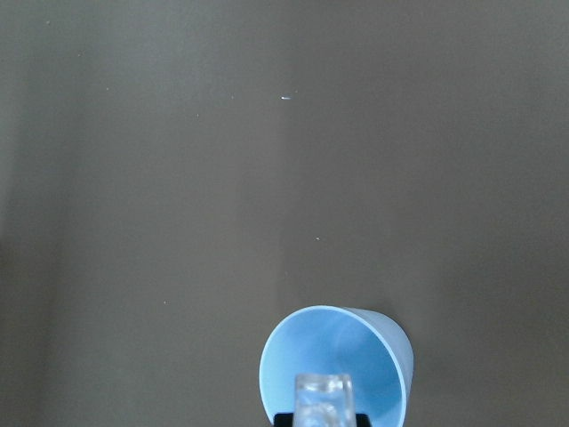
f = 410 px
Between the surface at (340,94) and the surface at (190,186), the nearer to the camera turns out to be the surface at (340,94).
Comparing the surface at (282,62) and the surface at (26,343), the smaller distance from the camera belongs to the surface at (282,62).
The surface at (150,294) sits 36.3 cm from the camera.
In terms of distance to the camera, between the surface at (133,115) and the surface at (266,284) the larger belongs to the surface at (133,115).
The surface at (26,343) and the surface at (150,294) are 17.9 cm apart.
